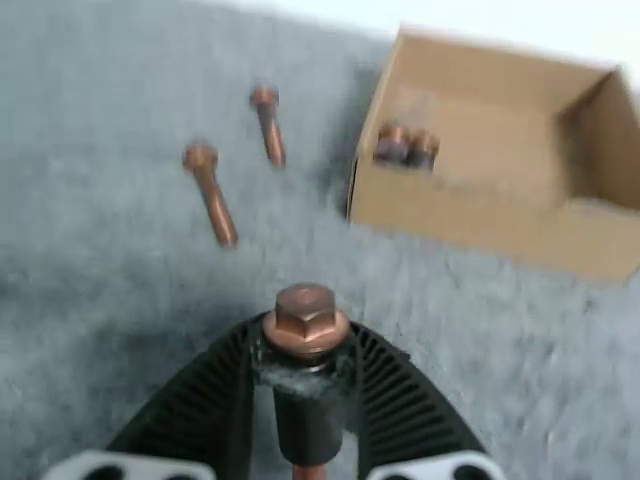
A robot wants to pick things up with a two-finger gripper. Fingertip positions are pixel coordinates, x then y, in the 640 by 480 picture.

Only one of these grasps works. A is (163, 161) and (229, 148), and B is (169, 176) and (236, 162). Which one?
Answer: B

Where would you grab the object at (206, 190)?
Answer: [[184, 204], [243, 195]]

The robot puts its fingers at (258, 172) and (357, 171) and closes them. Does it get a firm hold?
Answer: No

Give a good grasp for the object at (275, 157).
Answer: [[247, 134], [293, 127]]

